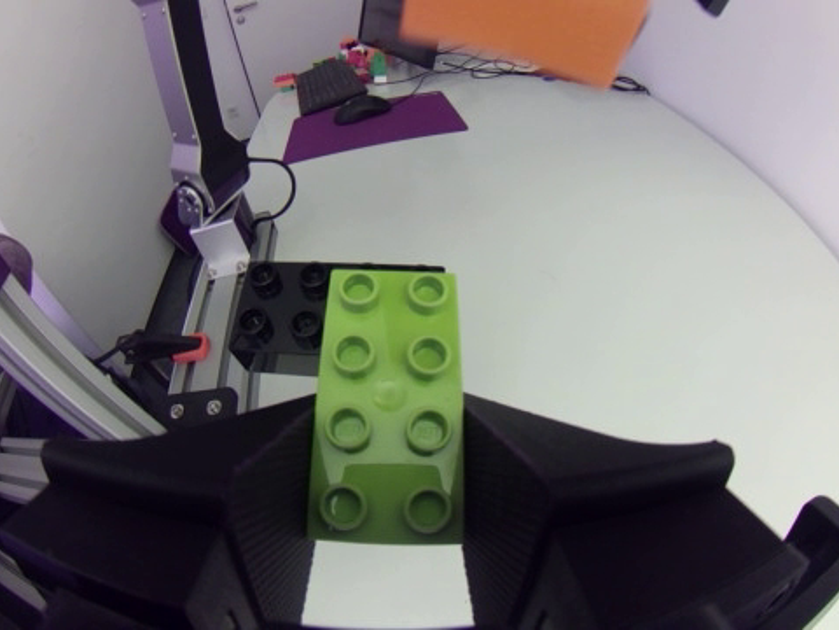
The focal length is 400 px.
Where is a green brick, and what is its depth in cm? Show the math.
Location: (387, 436)
Edges: (317, 406), (462, 406)
Size in pixels = 462 - 317 = 145 px
Actual size ≈ 3.3 cm
Depth = focal length × actual size / size in pixels = 400 × 3.3 / 145 = 9.1 cm
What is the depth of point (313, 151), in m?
0.703
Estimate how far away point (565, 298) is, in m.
0.382
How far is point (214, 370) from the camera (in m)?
0.335
